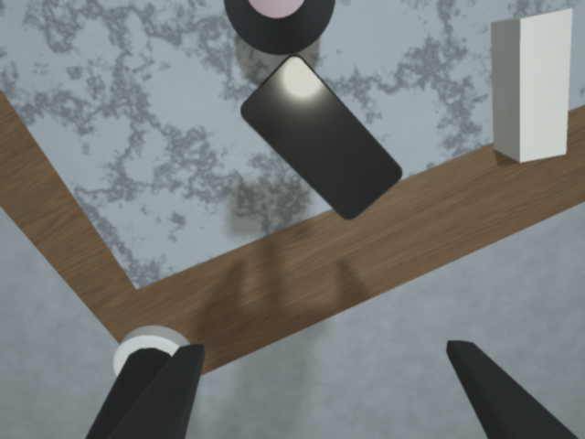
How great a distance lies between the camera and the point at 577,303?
1243 mm

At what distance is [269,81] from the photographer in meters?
0.38

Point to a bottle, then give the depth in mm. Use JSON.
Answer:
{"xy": [282, 30], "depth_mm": 232}

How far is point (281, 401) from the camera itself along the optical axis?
54.48 inches

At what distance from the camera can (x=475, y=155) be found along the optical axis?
1.348 feet

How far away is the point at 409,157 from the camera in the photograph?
0.41m

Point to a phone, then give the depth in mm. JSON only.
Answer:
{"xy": [321, 138], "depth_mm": 396}

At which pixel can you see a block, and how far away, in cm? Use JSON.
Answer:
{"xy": [531, 84], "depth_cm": 33.6}

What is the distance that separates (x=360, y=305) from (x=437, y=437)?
60.0 cm

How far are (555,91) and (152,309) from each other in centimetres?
44.0

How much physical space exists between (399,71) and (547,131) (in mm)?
132

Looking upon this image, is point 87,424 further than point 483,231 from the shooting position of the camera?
Yes

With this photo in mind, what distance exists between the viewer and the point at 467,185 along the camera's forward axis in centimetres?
42.2

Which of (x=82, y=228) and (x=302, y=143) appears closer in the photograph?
(x=302, y=143)

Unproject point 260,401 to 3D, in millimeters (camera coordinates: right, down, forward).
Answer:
(-105, 588, 1384)

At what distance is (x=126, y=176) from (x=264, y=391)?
44.28 inches

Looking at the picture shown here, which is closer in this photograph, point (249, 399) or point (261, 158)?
point (261, 158)

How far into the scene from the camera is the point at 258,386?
4.465 feet

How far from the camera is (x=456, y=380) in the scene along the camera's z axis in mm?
1352

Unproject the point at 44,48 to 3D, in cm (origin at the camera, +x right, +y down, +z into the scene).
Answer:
(-21.7, -14.9, 37.4)
